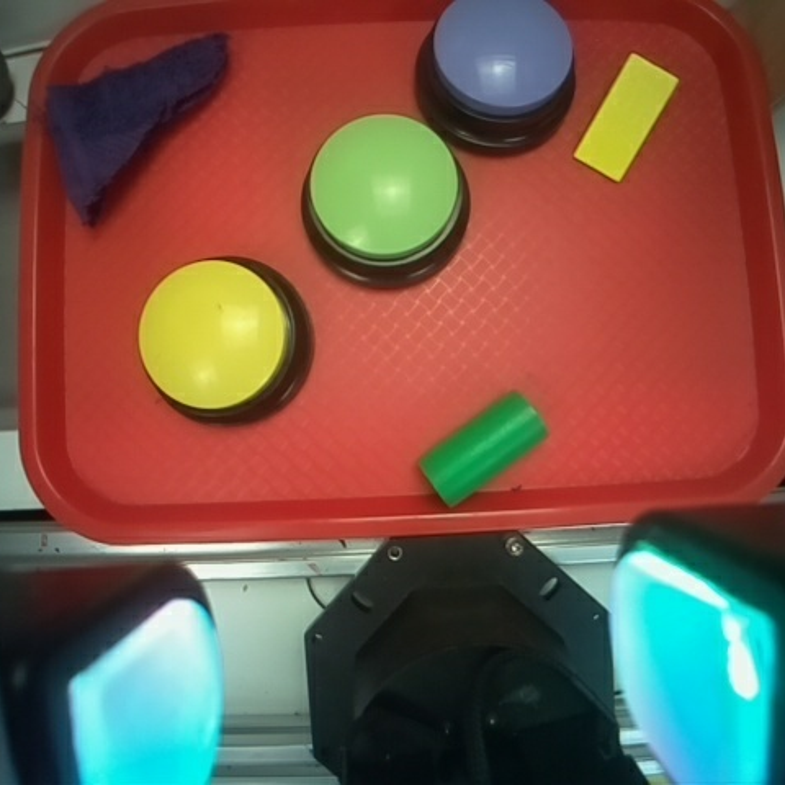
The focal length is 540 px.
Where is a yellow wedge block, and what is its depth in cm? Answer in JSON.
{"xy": [627, 115], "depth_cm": 27.7}
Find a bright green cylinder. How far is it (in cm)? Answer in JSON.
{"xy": [483, 445], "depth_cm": 25.6}
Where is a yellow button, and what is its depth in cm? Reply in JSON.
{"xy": [216, 336], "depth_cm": 24.5}
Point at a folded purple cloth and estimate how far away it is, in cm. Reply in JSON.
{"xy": [126, 115], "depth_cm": 26.7}
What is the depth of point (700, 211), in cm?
29.1
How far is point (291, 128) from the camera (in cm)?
28.7
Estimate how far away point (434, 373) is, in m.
0.28
